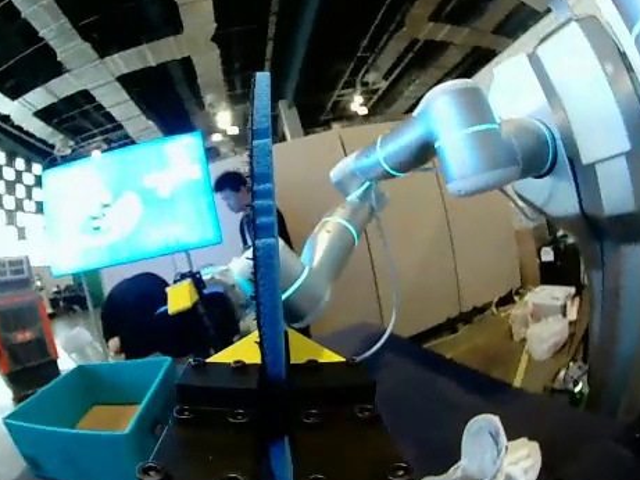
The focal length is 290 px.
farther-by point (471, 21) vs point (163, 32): 0.86 m
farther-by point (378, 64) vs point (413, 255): 2.98 m
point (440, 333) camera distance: 2.40 m
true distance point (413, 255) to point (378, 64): 4.87 m
